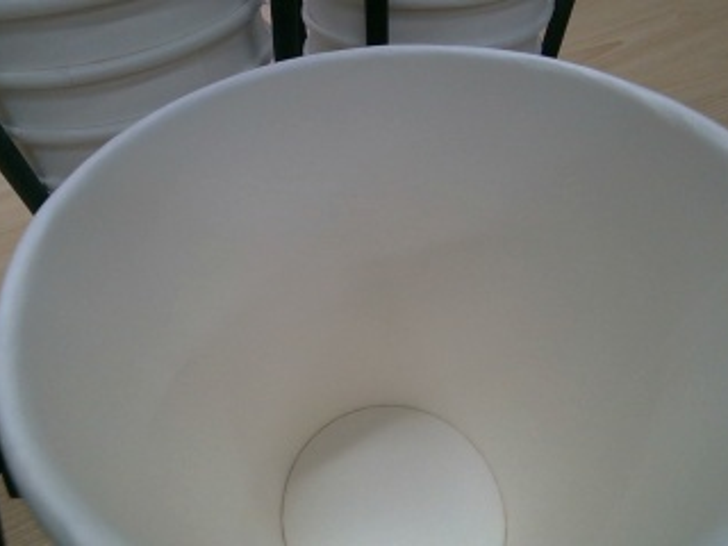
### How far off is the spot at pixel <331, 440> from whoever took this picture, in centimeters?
13.5 centimeters

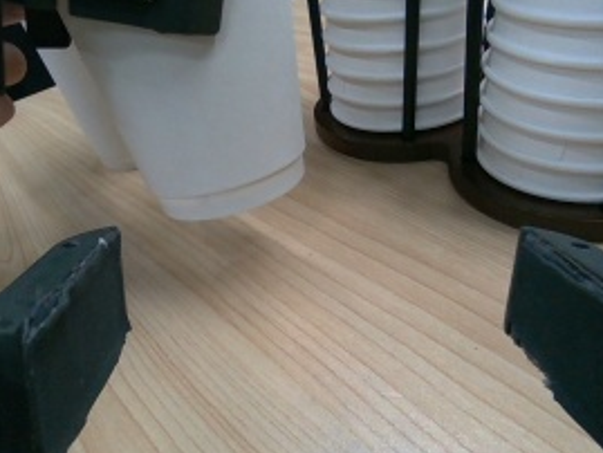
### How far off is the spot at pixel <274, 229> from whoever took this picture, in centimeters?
23.8 centimeters

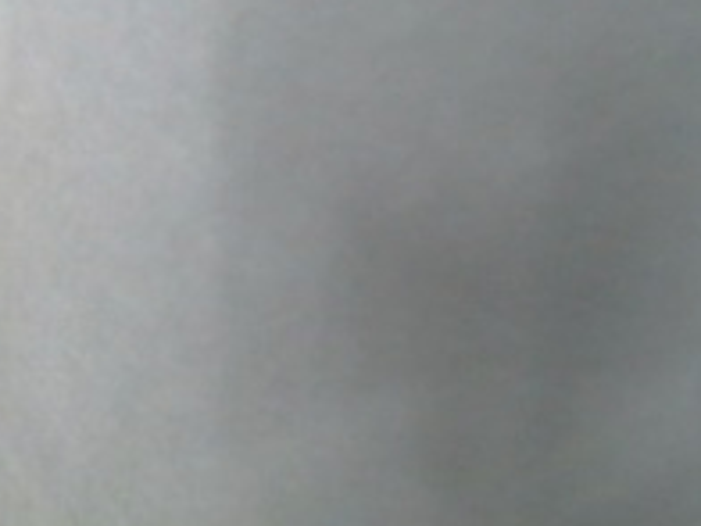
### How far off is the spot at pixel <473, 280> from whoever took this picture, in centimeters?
4.6 centimeters

